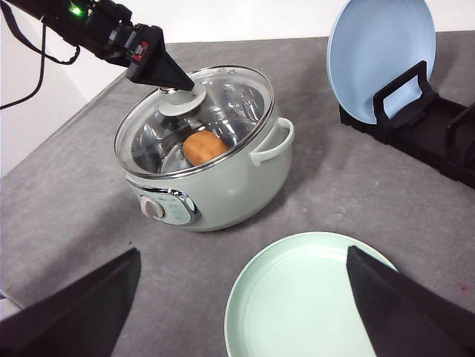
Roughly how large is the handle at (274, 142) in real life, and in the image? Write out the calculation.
Physical span ~ 7.2 cm
Endpoints: (256, 167), (291, 122)
Span in pixels = sqrt((291 - 256)**2 + (167 - 122)**2) = 57 px
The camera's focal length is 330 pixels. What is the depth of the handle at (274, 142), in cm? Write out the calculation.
Depth = focal length * physical span / span in pixels = 330 * 7.2 / 57 = 41.7 cm
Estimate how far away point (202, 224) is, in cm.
45.8
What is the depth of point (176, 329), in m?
0.415
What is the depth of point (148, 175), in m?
0.421
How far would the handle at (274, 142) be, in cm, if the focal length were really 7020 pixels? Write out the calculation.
Depth = focal length * physical span / span in pixels = 7020 * 7.2 / 57 = 886.7 cm
